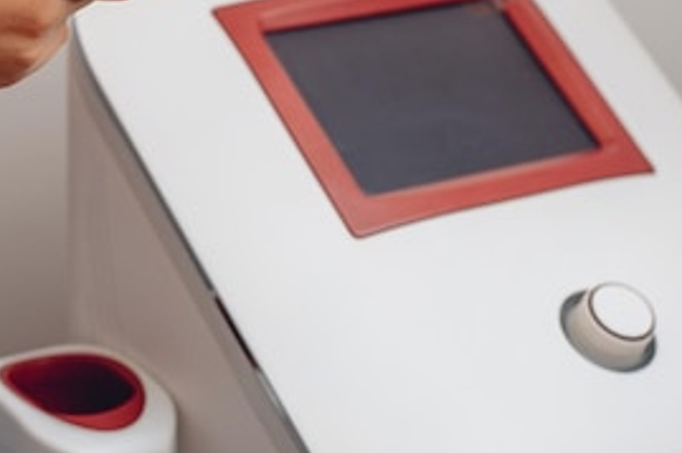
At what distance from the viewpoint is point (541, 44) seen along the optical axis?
1.13 metres

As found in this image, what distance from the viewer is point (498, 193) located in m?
1.03

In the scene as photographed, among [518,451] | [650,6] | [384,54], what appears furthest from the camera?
[650,6]

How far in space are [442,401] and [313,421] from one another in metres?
0.07

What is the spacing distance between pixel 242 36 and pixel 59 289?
0.50 meters

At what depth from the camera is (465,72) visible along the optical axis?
3.62ft

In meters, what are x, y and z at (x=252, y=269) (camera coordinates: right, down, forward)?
(-0.05, 0.02, 0.95)

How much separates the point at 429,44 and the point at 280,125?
0.14 meters

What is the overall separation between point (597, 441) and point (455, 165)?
0.20 m

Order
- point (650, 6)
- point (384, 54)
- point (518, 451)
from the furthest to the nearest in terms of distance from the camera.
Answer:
point (650, 6)
point (384, 54)
point (518, 451)

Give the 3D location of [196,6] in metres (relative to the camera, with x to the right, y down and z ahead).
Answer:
(-0.09, -0.14, 1.05)

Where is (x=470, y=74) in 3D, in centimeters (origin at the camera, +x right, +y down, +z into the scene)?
(8, -10, 110)

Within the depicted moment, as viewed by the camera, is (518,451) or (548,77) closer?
(518,451)

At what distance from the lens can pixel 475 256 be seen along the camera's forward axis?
3.26 ft

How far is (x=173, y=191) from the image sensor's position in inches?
38.5

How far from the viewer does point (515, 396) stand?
936 millimetres

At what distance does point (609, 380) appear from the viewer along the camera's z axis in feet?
3.16

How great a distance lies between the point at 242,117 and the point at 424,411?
212 mm

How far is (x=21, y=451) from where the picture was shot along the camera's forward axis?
1012mm

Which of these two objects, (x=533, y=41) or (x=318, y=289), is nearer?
(x=318, y=289)

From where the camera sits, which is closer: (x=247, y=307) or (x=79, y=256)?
(x=247, y=307)

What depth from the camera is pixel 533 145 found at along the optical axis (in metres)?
1.08

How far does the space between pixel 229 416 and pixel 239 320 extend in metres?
0.07
